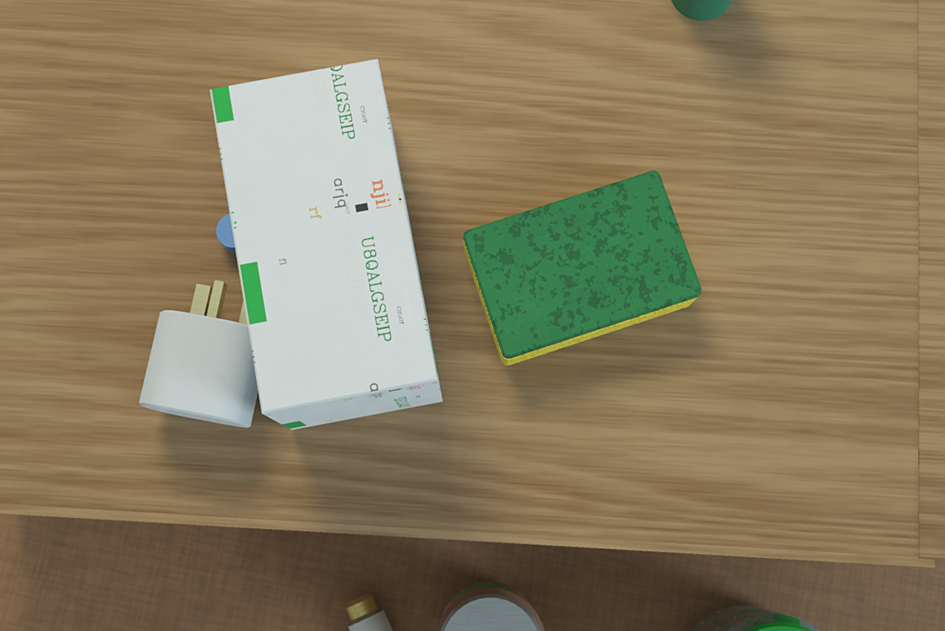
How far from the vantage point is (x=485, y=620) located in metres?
0.727

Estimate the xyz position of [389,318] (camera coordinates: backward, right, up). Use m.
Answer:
(-0.492, -0.032, -0.001)

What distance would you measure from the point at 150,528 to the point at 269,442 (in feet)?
1.084

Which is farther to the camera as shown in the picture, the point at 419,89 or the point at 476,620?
the point at 476,620

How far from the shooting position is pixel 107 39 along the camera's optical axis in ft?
1.958

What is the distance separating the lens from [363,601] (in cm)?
82.8

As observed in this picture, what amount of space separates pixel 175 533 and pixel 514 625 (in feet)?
0.856

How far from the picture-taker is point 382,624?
826 mm

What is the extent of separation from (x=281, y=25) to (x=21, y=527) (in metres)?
0.437

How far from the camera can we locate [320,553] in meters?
0.854

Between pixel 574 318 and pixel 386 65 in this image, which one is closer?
pixel 574 318

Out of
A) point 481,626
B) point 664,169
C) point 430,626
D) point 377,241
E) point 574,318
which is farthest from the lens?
point 430,626

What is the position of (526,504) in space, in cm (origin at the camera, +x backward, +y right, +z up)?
(-56.0, 2.4, -8.3)

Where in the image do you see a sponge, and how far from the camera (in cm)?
(581,267), 54.8 cm

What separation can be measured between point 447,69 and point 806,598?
46.0cm

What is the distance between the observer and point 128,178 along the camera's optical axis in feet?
1.921

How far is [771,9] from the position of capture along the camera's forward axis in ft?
1.961

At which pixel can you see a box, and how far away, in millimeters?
(324, 246), 496 millimeters

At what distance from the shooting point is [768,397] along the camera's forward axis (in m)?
0.568
